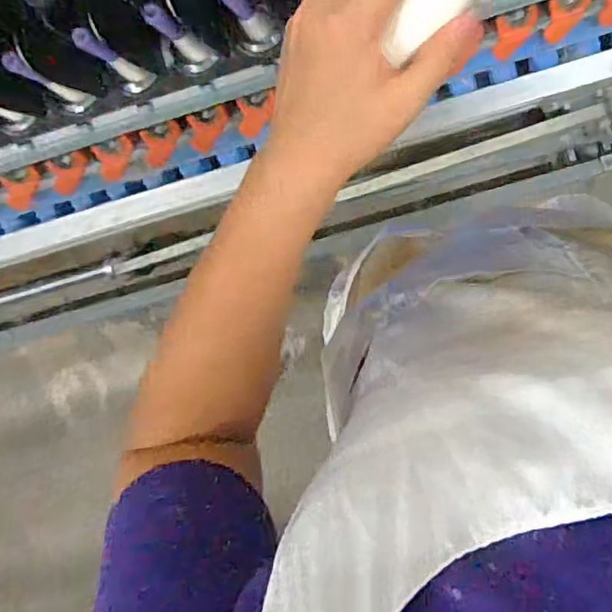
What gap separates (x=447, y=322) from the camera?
35.1 centimetres

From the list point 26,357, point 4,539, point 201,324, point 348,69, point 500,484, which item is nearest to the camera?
point 500,484

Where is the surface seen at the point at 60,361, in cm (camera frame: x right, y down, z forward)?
(-59.8, 11.9, 166.1)

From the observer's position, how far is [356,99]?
29.2 centimetres

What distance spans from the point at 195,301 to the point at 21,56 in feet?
1.177

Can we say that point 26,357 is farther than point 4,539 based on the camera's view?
No

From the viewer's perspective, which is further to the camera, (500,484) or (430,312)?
(430,312)

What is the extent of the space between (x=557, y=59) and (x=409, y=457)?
2.716ft

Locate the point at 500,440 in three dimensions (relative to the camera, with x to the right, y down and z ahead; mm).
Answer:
(82, 54, 246)

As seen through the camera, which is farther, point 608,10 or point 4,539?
point 4,539

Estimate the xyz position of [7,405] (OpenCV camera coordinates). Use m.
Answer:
(-0.760, 0.235, 1.772)

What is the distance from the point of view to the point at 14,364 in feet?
5.462

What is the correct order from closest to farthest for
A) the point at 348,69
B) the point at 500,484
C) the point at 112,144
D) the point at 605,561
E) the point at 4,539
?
1. the point at 605,561
2. the point at 500,484
3. the point at 348,69
4. the point at 112,144
5. the point at 4,539

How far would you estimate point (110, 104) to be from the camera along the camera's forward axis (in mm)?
664

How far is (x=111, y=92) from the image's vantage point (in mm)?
651

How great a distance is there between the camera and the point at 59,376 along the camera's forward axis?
5.482 ft

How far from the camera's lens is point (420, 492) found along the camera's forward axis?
249 mm

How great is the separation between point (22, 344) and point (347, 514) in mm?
1543

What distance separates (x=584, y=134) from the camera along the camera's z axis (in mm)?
1115

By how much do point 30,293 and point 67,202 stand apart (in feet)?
1.612

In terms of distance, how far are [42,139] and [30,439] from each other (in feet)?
4.380

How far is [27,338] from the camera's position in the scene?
5.310 ft

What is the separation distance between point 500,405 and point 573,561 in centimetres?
6.8
